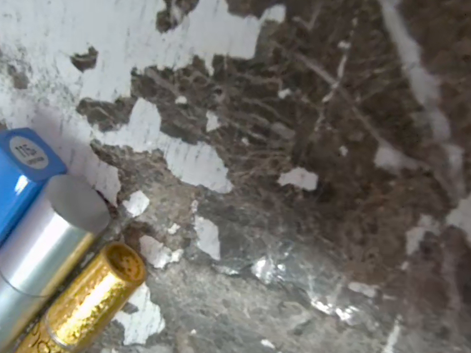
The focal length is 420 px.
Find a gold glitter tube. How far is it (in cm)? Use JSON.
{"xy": [80, 312], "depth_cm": 13.9}
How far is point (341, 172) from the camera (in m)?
0.122
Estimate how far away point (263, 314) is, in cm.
14.2
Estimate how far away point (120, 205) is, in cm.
14.4
